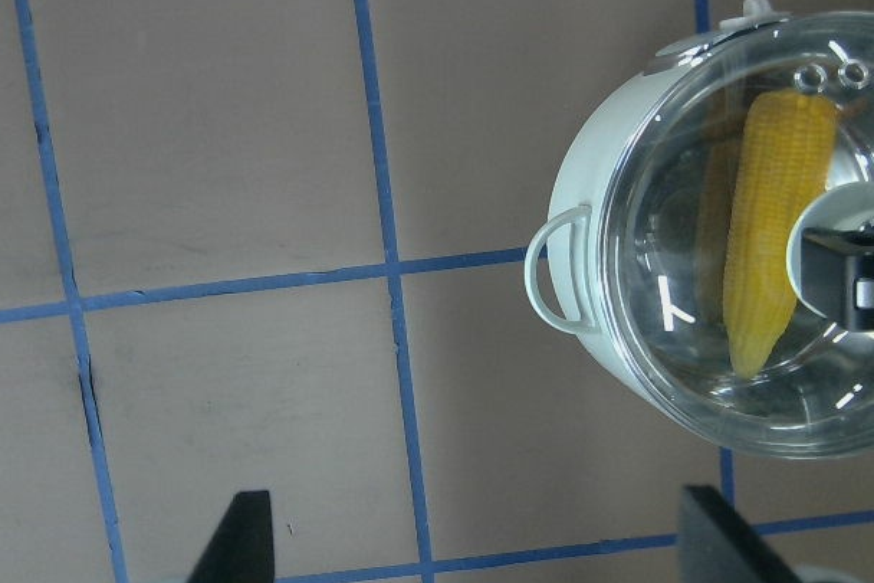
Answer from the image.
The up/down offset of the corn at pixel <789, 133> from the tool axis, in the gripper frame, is 11 cm up.
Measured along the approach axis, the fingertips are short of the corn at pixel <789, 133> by 24 cm.
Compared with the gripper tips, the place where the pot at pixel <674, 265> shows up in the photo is higher.
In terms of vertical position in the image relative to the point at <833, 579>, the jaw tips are further up.
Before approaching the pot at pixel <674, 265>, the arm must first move 16 cm to the right and 3 cm up.
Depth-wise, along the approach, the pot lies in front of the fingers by 29 cm.
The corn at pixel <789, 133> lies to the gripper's right.
